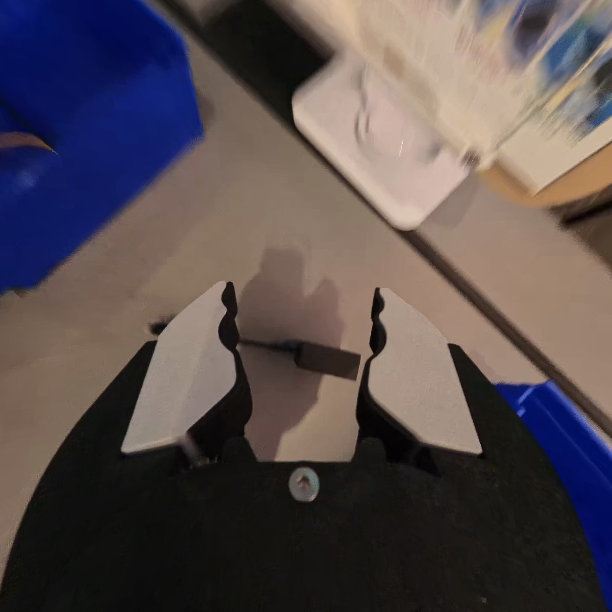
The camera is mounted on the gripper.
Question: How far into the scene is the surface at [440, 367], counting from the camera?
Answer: About 79 mm

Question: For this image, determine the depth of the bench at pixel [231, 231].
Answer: About 311 mm

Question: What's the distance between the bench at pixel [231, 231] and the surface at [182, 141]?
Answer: About 115 mm

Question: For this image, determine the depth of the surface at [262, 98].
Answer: About 333 mm

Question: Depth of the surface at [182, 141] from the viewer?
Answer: About 298 mm

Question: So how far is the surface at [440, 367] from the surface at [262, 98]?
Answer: About 396 mm

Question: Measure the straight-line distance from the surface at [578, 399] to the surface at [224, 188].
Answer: About 525 mm

